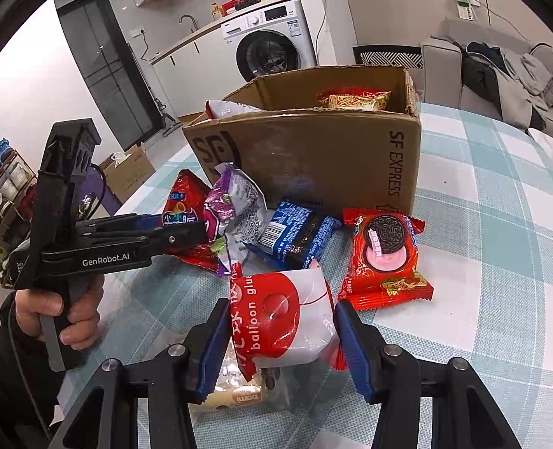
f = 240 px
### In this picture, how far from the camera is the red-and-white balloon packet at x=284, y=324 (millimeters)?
Around 98 mm.

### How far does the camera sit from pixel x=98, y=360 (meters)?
Around 0.167 m.

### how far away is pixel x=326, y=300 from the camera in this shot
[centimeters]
Around 10.5 cm.

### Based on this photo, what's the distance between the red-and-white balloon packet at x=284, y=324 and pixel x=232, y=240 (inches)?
Around 3.8 in.

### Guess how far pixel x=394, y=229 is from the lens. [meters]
Around 0.153 m.

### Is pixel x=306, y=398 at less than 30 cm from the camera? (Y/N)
Y.

